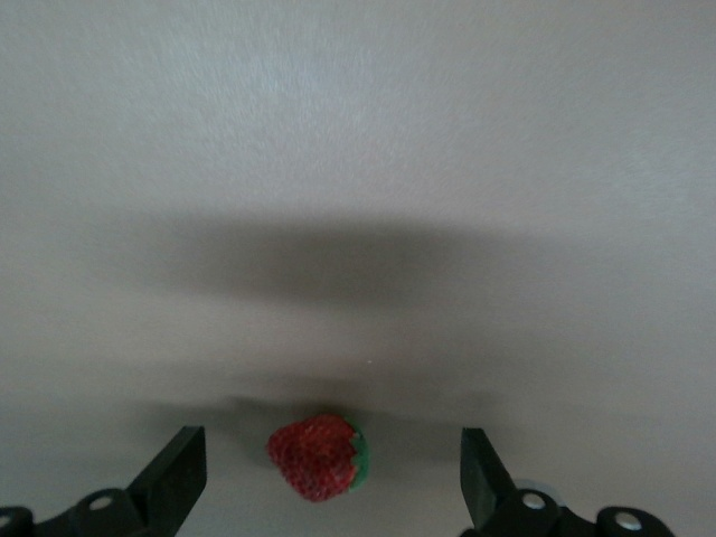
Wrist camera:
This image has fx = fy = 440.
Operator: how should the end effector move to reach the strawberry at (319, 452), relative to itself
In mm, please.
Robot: left by 5 mm, down by 1 mm, back by 11 mm
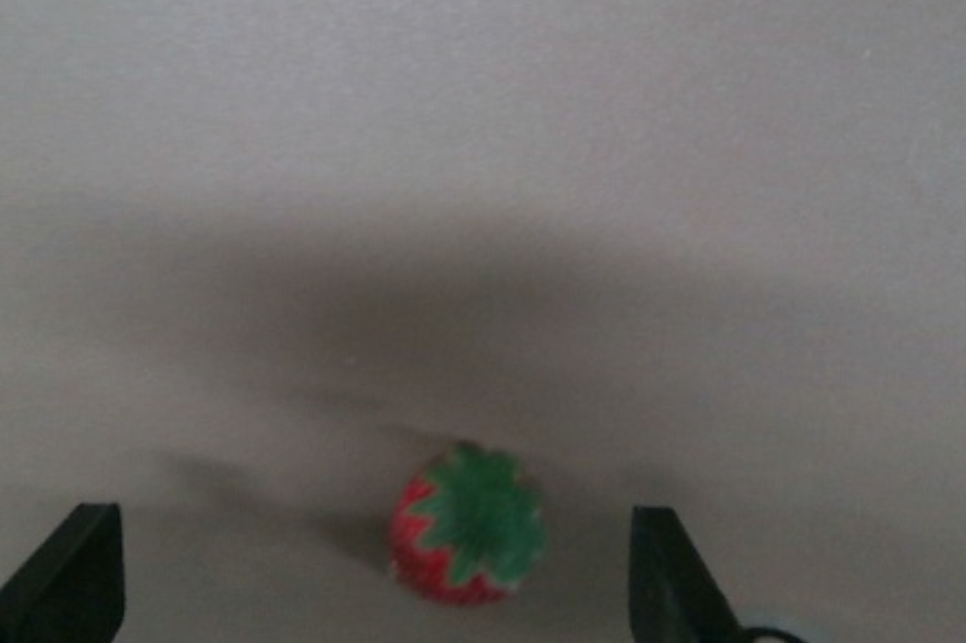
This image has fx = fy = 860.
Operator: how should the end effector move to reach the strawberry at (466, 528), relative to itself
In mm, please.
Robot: right by 17 mm, down by 6 mm, forward by 10 mm
